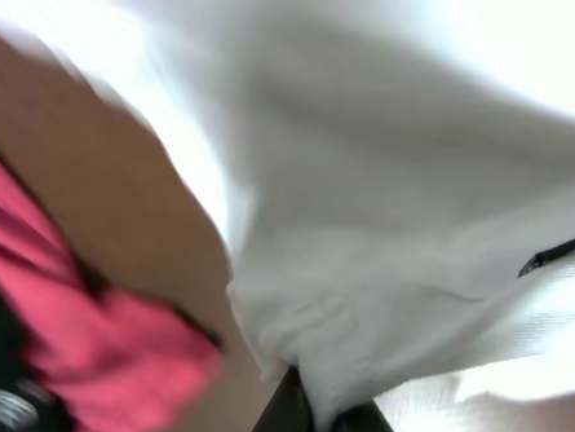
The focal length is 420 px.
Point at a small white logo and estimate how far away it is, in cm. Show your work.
Location: (9, 409)
Edges: (1, 423), (16, 394)
Size in pixels = sqrt((16 - 1)^2 + (423 - 394)^2) = 33 px
Actual size: about 1.7 cm
Depth = focal length * actual size / size in pixels = 420 * 1.7 / 33 = 21.6 cm
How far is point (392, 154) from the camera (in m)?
0.22
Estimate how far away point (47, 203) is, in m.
0.23
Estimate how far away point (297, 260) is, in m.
0.22
